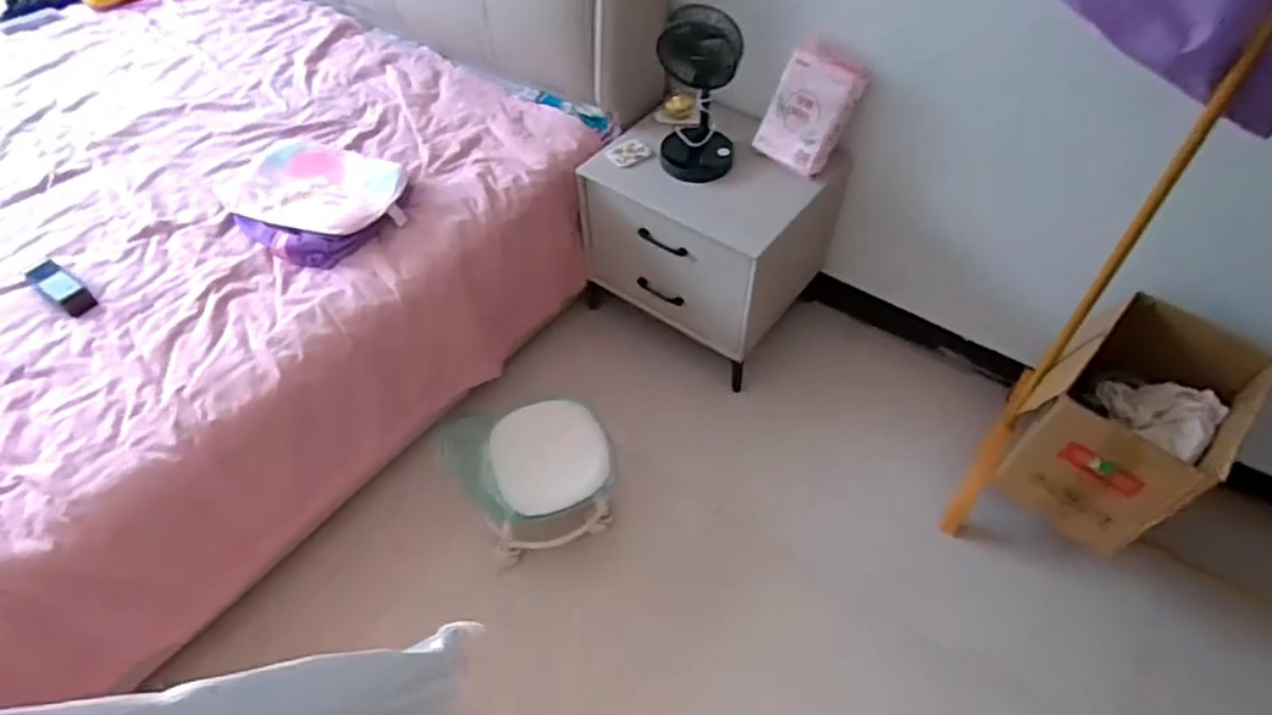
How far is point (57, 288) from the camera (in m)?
1.268
